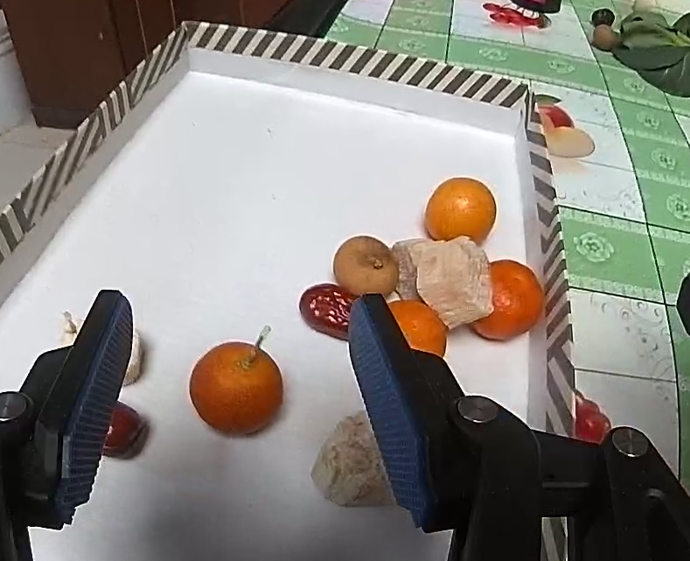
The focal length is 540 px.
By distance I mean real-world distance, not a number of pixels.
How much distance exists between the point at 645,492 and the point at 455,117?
28.0 centimetres

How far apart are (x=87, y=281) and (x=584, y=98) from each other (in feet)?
1.165

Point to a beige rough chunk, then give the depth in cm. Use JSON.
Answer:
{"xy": [446, 279], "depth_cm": 20.7}

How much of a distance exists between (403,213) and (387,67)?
0.101 m

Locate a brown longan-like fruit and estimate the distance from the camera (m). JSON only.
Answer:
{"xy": [365, 263], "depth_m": 0.213}

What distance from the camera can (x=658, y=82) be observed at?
385 millimetres

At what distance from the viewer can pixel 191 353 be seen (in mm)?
201

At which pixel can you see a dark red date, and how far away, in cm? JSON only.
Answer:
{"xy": [327, 306], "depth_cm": 20.8}

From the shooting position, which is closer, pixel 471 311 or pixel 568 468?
pixel 568 468

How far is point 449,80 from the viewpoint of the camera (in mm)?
303

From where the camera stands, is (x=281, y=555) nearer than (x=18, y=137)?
Yes

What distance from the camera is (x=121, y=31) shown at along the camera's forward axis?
127.8cm

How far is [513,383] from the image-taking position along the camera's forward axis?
0.679ft

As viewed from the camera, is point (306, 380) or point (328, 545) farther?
point (306, 380)

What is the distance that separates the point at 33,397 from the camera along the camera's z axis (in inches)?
3.08

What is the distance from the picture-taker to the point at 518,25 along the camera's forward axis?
17.45 inches

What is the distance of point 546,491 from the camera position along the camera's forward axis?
0.077m

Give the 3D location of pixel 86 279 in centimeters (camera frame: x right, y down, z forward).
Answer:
(-11.0, 0.2, 21.3)

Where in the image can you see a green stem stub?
(257, 347)

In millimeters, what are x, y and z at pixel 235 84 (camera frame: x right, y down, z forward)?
(-68, -124, 321)

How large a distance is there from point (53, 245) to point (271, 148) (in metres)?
0.128

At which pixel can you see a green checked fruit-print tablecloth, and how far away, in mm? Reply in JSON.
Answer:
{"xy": [681, 166], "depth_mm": 313}
